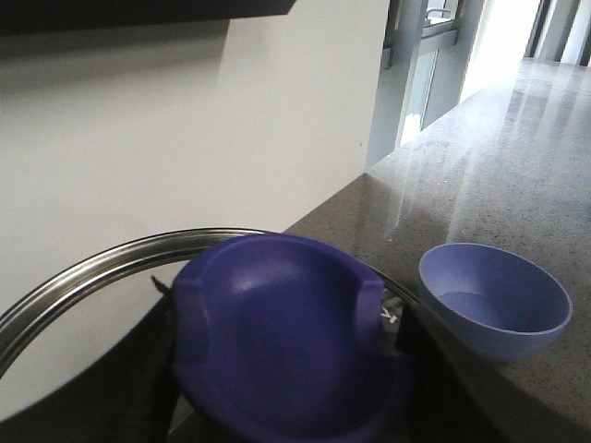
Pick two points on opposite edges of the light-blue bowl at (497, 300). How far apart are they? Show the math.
Actual size ≈ 14.7 cm
Edge pixels: (443, 244), (545, 346)
Size in the image = sqrt((545 - 443)^2 + (346 - 244)^2) = 144 px
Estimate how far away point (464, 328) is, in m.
0.44
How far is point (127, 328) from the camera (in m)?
0.43
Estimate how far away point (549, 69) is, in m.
1.98
